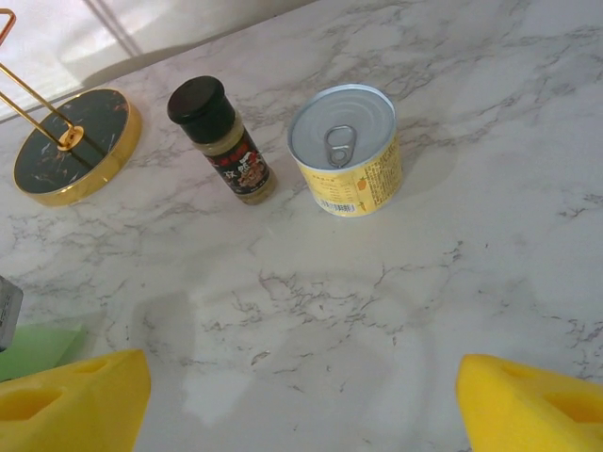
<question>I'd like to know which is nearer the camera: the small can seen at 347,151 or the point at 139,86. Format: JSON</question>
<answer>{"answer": "small can seen at 347,151"}</answer>
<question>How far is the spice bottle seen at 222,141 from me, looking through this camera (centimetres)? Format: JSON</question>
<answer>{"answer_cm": 25.6}</answer>
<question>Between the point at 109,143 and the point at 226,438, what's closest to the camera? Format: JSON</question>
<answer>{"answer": "point at 226,438"}</answer>
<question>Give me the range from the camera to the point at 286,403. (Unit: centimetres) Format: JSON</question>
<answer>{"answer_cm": 23.6}</answer>
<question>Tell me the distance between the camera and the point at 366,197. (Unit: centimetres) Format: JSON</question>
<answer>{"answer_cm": 26.3}</answer>
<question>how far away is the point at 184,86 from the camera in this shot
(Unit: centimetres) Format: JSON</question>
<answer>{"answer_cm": 24.9}</answer>
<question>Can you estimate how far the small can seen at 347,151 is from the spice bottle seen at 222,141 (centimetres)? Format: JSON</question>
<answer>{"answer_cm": 8.6}</answer>
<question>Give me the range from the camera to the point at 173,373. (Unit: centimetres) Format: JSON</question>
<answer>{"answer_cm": 26.8}</answer>
